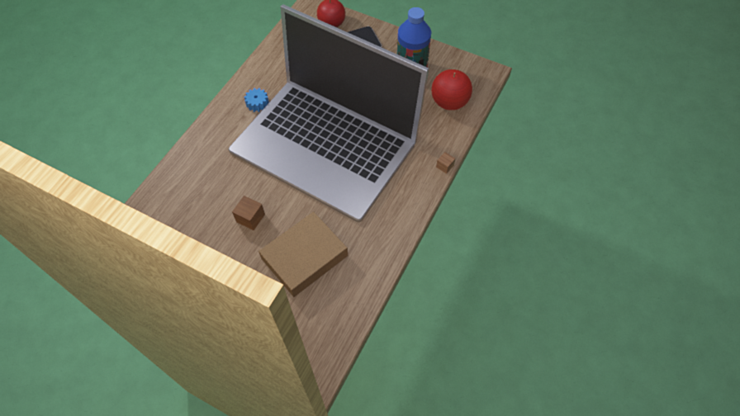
Operator: Give me the range from the camera to the bottle at (415, 38). In metres, please. A rough figure will do.
Robot: 1.13m
Operator: What's the depth of the gear at (256, 100) in this frame, in metres? A rough figure will do.
Robot: 1.18m
Operator: Seen from the camera, which is farther off, the point at (737, 169) or the laptop at (336, 116)?
Robot: the point at (737, 169)
